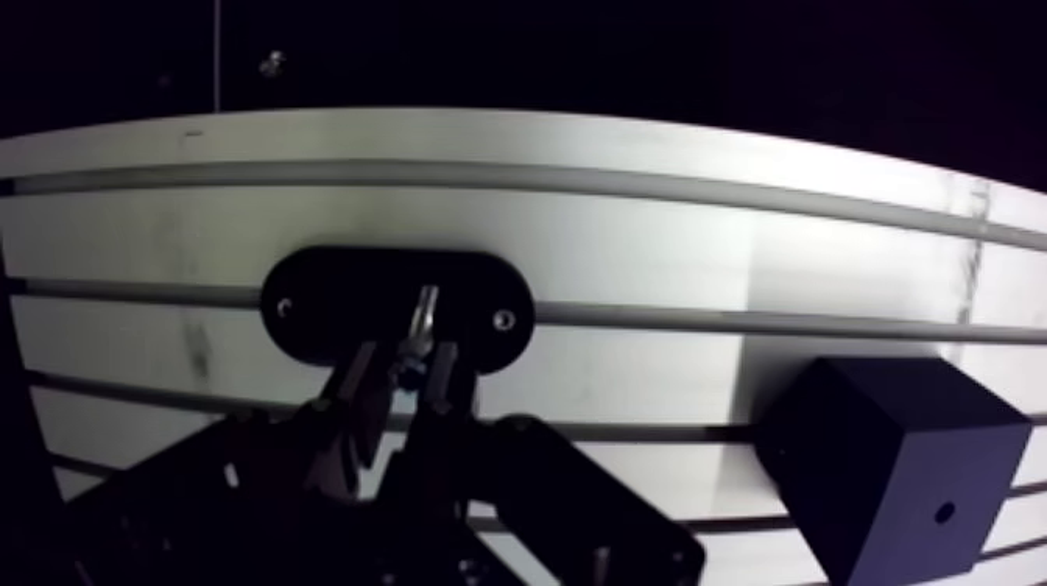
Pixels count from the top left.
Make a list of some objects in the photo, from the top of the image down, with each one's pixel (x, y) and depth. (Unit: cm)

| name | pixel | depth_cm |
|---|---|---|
| black oval plate | [318, 304] | 21.0 |
| black box | [891, 471] | 16.7 |

